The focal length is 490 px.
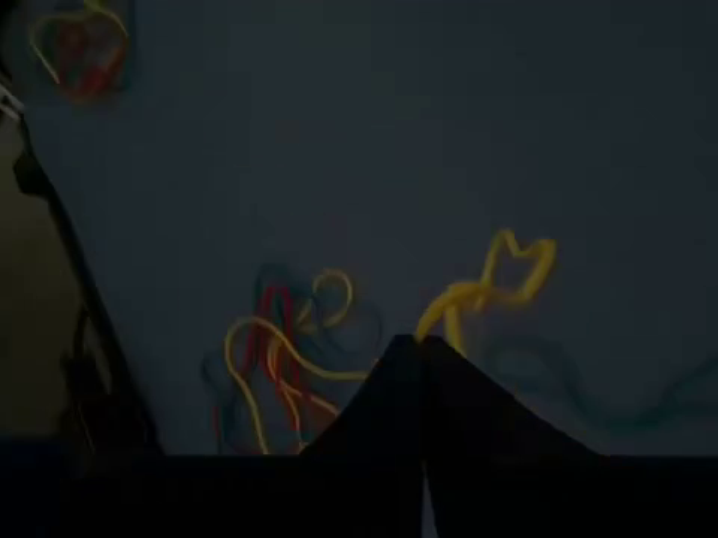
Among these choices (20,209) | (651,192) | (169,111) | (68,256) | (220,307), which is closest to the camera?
(651,192)

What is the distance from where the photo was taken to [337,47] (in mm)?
336

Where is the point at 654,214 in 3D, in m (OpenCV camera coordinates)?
(0.156, -0.029, 0.250)

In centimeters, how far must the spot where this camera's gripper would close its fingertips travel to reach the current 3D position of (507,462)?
5.4

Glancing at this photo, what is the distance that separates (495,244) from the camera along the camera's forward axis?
0.921 feet

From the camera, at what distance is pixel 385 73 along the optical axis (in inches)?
12.58

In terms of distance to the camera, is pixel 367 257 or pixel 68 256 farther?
pixel 68 256

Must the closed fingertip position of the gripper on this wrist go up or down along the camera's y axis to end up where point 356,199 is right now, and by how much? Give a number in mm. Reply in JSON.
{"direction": "up", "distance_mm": 65}

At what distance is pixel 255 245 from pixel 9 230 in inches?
11.22

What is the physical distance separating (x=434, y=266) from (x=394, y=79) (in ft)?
0.41

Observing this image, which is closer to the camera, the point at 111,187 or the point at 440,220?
the point at 440,220

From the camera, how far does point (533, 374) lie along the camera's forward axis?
0.27 meters

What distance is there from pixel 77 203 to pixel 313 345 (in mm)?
256

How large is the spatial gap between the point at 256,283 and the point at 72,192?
206 millimetres

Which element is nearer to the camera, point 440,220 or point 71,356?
point 440,220

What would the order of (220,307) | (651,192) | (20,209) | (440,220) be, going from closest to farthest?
1. (651,192)
2. (440,220)
3. (220,307)
4. (20,209)

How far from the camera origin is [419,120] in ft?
1.01

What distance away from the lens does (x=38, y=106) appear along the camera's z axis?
449 mm

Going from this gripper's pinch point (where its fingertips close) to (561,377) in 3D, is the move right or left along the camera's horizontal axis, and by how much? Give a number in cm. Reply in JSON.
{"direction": "right", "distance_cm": 9.6}

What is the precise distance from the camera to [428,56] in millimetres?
309

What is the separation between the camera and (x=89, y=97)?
425mm

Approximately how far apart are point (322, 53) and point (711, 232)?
0.26 m

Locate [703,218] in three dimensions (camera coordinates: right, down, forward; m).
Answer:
(0.176, -0.026, 0.241)

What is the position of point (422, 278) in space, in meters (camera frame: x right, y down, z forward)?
(0.039, 0.006, 0.296)

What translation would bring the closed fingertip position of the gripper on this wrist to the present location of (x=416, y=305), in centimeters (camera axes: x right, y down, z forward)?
(2.1, 0.3, 18.7)

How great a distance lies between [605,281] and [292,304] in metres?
0.19

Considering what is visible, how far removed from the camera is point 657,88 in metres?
0.26
